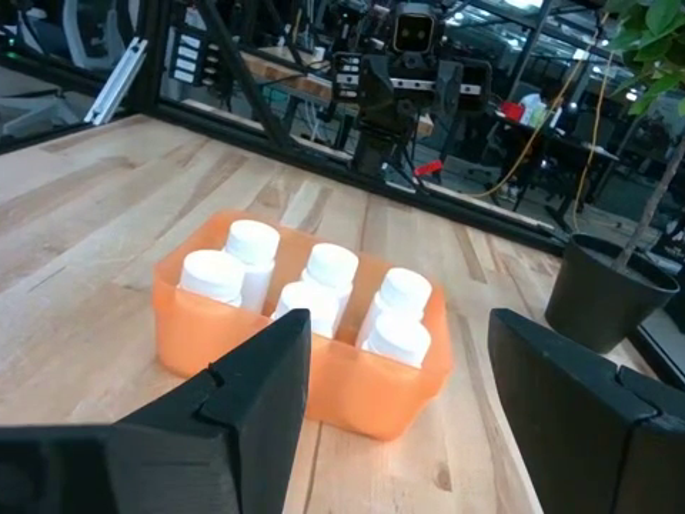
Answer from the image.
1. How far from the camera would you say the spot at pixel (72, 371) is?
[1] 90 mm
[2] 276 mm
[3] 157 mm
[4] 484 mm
2
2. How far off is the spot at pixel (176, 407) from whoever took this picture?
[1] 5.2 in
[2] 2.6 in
2
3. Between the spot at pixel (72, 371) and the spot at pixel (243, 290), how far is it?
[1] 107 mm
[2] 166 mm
1
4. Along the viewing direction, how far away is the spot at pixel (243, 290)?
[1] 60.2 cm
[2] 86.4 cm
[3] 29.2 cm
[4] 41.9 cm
3
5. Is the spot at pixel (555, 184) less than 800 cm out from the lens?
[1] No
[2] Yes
2
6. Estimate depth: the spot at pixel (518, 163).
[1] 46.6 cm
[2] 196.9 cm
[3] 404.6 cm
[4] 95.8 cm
3
